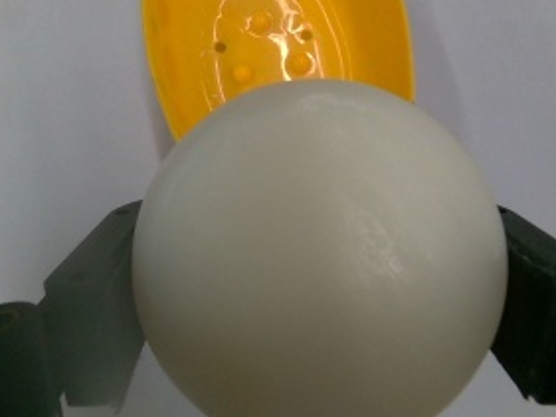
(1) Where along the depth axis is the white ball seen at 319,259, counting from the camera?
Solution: 2.6 inches
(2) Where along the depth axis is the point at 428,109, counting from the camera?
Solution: 7.0 inches
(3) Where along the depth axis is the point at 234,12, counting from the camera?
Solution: 6.5 inches
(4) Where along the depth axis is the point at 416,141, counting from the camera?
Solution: 2.8 inches
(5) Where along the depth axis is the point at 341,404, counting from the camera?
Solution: 2.7 inches
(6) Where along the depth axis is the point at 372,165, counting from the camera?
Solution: 2.7 inches
